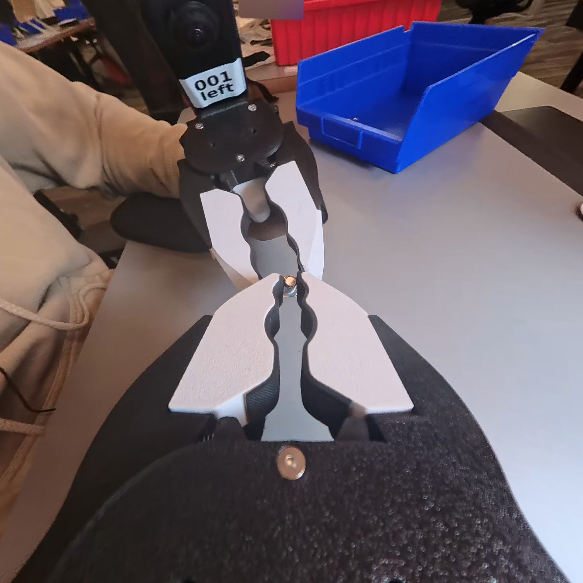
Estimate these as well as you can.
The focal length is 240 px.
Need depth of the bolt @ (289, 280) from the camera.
Close to 14 centimetres.

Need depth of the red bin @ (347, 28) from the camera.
Close to 58 centimetres.

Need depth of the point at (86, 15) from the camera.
Close to 267 centimetres.

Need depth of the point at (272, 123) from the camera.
Close to 17 centimetres.

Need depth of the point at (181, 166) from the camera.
Close to 18 centimetres.

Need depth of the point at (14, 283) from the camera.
Close to 21 centimetres.

